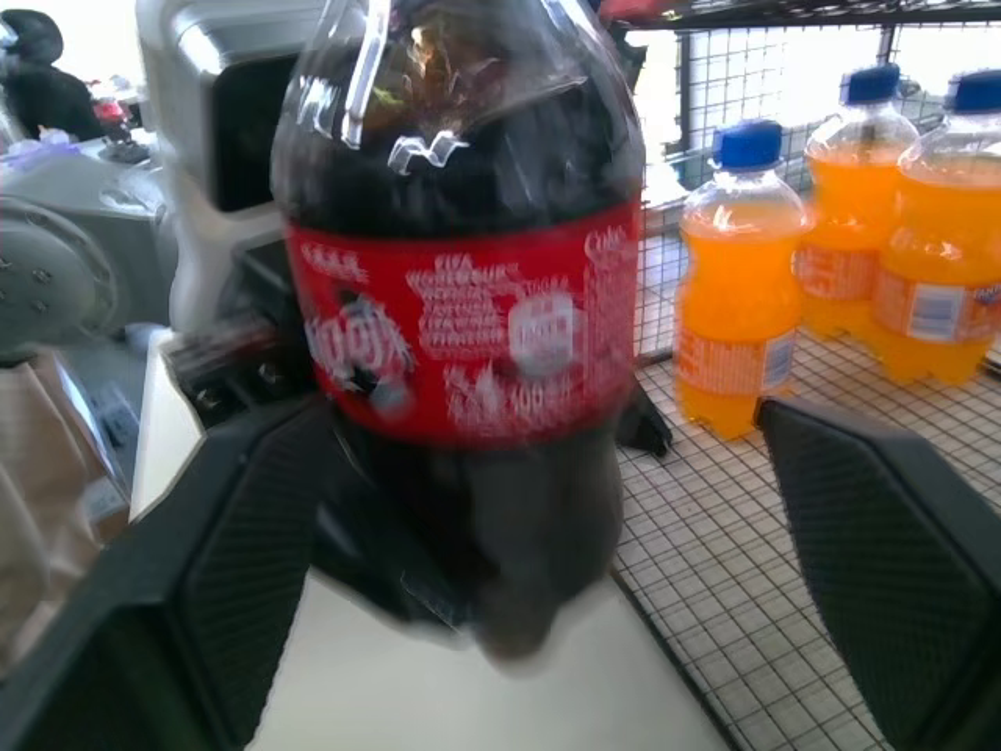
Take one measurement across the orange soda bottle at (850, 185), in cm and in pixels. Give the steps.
Actual size ~ 15.2 cm
Endpoints: (814, 332), (881, 66)
Apparent size = sqrt((881 - 814)**2 + (332 - 66)**2) = 274 px
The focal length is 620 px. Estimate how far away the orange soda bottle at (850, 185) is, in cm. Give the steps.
Depth = focal length * actual size / apparent size = 620 * 15.2 / 274 = 34.4 cm
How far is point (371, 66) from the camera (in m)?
0.087
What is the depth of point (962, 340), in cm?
32.1
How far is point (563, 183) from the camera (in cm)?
8.4
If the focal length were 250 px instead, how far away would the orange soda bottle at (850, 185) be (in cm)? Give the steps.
Depth = focal length * actual size / apparent size = 250 * 15.2 / 274 = 13.9 cm
